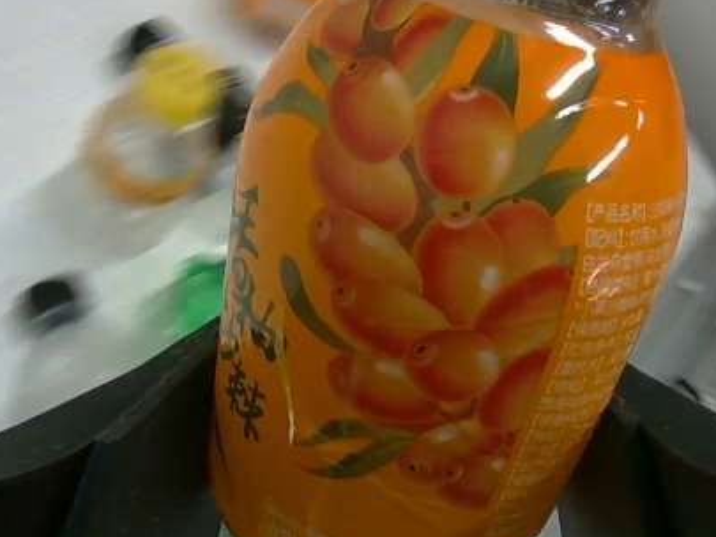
(1) Where in the image do you see a bottle, and how far from the camera (in mm)?
Solution: (449, 262), 76 mm
